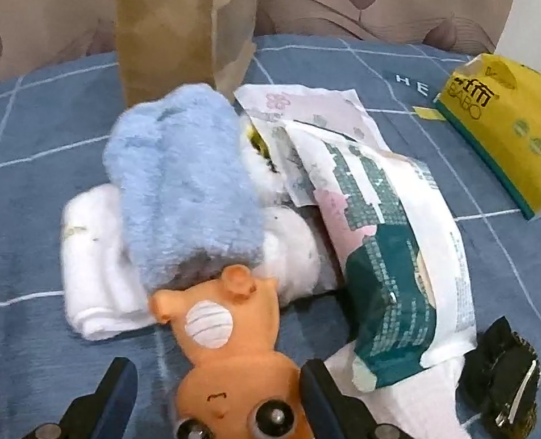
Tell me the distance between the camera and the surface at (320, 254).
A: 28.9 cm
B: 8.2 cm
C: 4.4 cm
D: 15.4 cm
D
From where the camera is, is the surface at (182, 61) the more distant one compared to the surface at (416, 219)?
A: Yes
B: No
A
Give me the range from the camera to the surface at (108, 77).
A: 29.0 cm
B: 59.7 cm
A
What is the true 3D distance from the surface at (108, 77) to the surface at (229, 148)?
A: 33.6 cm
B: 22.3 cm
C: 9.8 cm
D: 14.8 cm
B
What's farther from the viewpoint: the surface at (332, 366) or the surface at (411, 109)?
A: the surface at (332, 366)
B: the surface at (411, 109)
B
